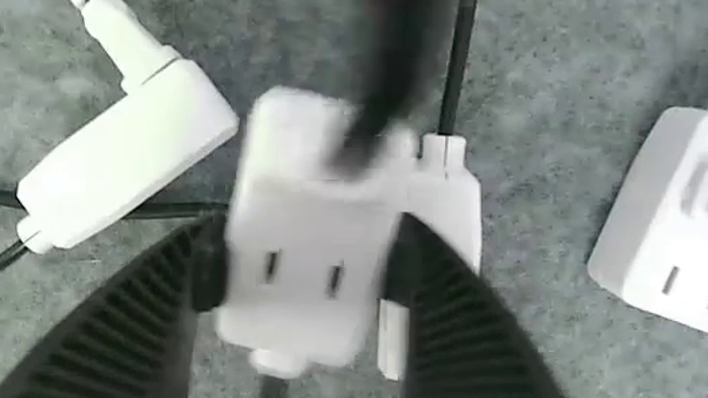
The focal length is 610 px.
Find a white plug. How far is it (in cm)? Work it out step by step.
Location: (310, 231)
Edges: (271, 374), (341, 102)
Span in the image = √((341 - 271)² + (374 - 102)²) = 281 px
True span ≈ 5.8 cm
Depth = focal length · true span / span in the image = 610 · 5.8 / 281 = 12.6 cm
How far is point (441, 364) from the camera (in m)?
0.089
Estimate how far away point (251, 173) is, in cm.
11.8
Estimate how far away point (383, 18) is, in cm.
15.6
